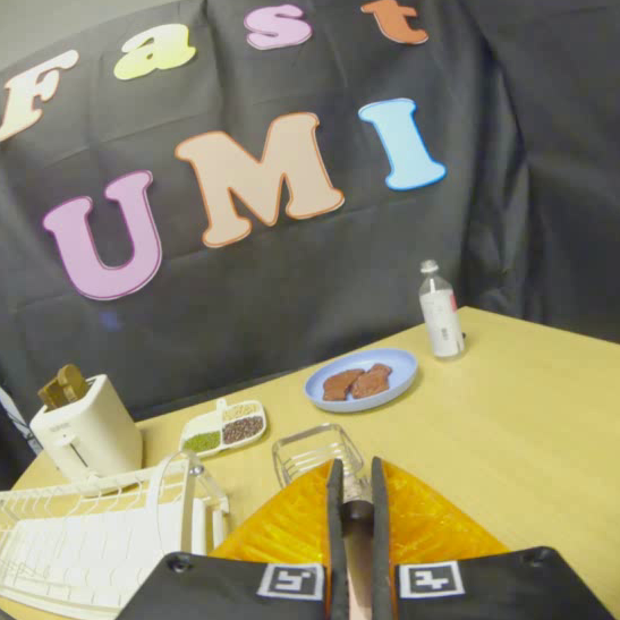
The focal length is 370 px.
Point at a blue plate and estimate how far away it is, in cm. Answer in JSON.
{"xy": [390, 357], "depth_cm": 71.5}
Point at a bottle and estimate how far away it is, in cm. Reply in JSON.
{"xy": [435, 291], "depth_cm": 64.4}
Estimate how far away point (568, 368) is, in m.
0.518
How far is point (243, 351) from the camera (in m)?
0.907
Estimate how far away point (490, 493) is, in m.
0.319
